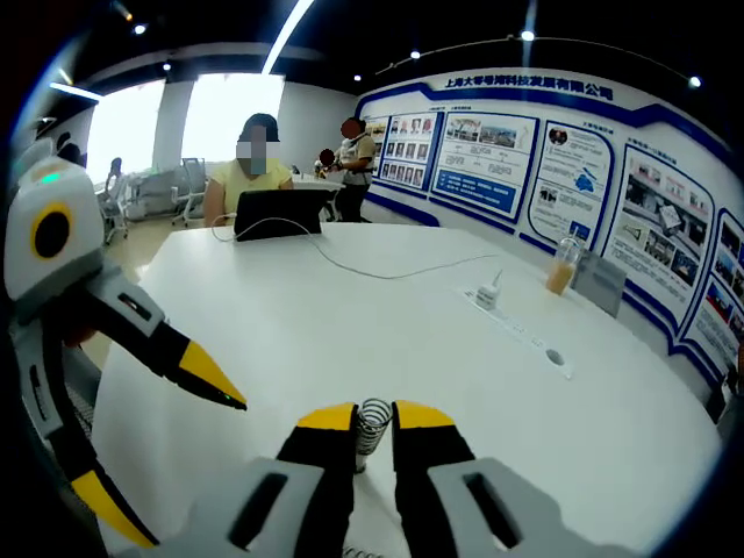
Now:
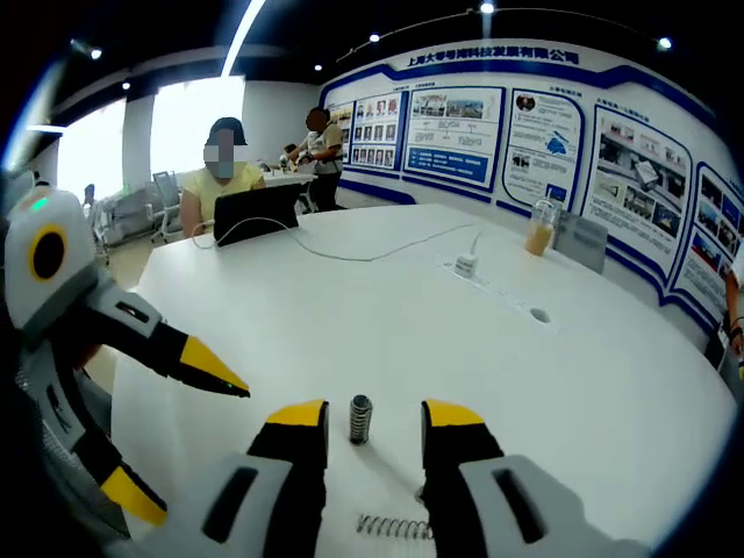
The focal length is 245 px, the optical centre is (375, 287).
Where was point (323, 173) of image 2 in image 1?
[352, 184]
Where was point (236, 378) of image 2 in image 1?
[235, 391]
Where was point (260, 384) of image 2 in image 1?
[259, 392]
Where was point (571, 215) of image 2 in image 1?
[592, 255]
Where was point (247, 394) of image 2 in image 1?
[243, 407]
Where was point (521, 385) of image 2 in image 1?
[528, 428]
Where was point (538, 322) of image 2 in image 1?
[552, 364]
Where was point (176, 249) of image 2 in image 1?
[193, 237]
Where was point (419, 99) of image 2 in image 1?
[453, 121]
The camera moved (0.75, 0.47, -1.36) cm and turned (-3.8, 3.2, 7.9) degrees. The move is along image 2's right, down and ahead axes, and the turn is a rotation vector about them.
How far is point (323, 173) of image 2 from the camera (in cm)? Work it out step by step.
Same point in image 1: (352, 184)
Lens distortion: too large to triangulate
Depth by eye ≈ 214.7 cm
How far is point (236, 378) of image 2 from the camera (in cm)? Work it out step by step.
Same point in image 1: (235, 391)
Lens distortion: too large to triangulate
Depth by eye ≈ 12.1 cm
